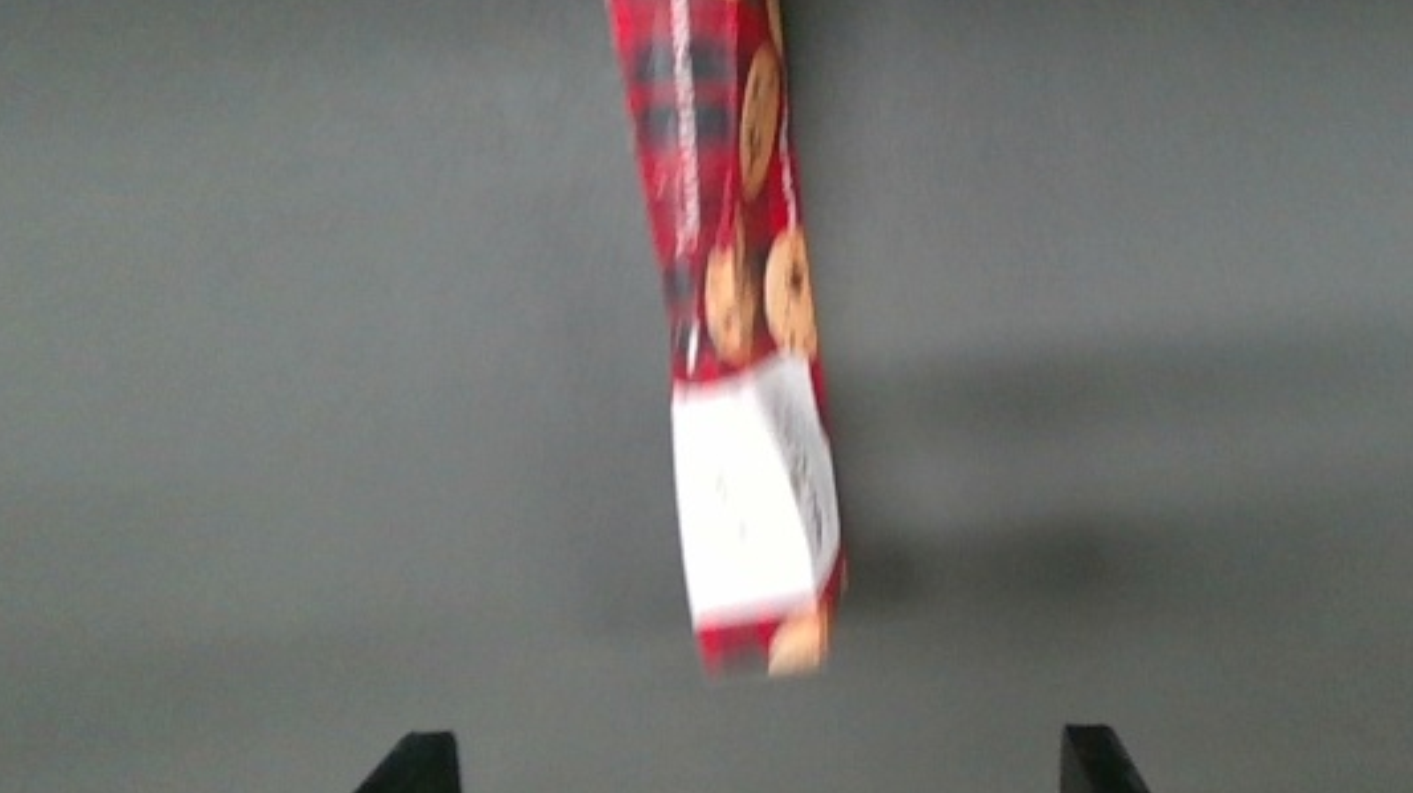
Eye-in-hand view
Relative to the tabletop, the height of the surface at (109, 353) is 0.000 m.
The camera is 0.394 m above the tabletop.
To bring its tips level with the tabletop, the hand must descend 0.242 m.
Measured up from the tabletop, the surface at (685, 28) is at 0.087 m.
